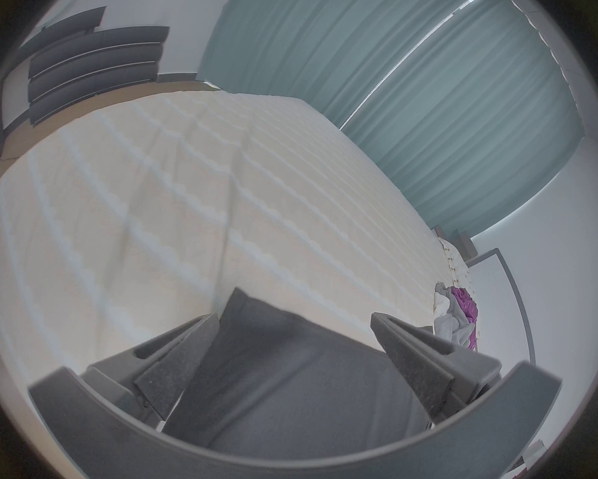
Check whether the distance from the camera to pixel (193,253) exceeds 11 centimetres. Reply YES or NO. YES
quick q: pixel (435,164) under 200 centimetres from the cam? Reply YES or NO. YES
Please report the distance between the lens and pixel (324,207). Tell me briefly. Pixel (324,207) sits about 35.2 centimetres away.
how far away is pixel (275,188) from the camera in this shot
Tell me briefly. Around 29.3 centimetres.
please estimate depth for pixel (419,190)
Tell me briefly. Looks like 121.8 centimetres.
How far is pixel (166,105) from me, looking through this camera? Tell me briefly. 23.9 centimetres from the camera.
